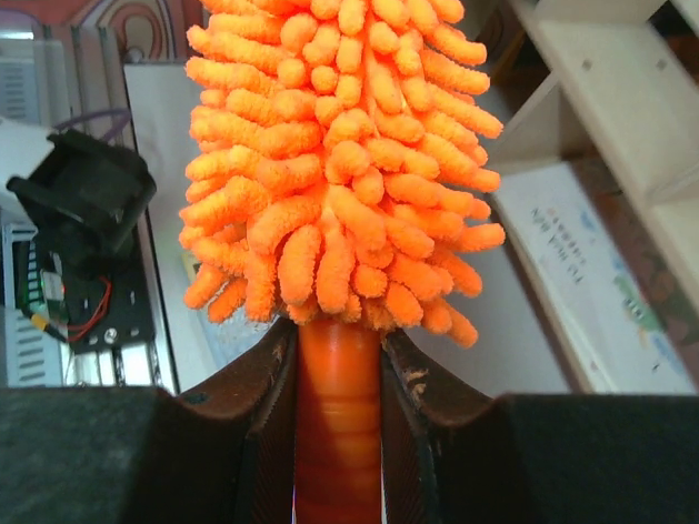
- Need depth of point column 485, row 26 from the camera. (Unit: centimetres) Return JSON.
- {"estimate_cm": 63.5}
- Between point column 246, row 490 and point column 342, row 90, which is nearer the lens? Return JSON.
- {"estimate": "point column 246, row 490"}
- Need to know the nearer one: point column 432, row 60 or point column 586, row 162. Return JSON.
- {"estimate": "point column 432, row 60"}
